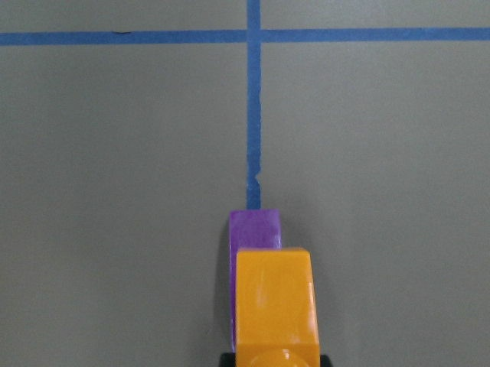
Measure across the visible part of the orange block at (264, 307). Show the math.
Actual size ≈ 3.5 cm
Edges: (236, 307), (315, 307)
Apparent size = 315 - 236 = 79 px
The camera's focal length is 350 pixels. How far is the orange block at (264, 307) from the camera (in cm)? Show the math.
Depth = focal length * actual size / apparent size = 350 * 3.5 / 79 = 15.5 cm
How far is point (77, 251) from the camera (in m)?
0.239
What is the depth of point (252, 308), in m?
0.156
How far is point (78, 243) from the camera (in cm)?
24.0
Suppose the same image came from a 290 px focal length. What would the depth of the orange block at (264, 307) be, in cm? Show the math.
Depth = focal length * actual size / apparent size = 290 * 3.5 / 79 = 12.8 cm
